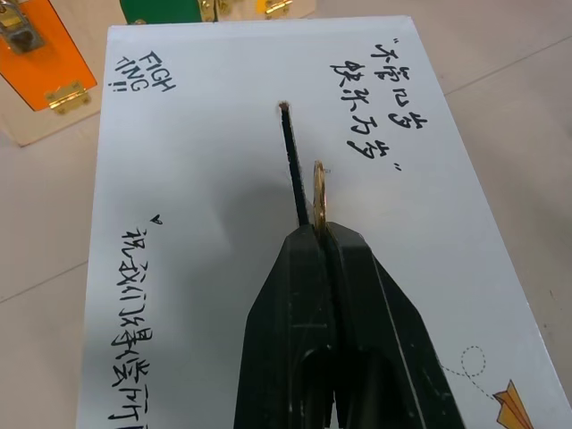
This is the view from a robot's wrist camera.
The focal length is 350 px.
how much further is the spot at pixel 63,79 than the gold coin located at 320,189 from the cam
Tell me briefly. Something like 14.3 cm.
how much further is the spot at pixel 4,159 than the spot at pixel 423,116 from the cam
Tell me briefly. Something like 14.7 cm.
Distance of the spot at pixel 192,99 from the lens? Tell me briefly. About 12.7 cm.
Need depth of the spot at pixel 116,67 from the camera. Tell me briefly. The depth is 12.9 cm.
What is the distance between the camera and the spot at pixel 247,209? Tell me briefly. Approximately 11.0 cm.
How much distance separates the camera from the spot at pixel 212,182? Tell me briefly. It's roughly 11.4 cm from the lens.
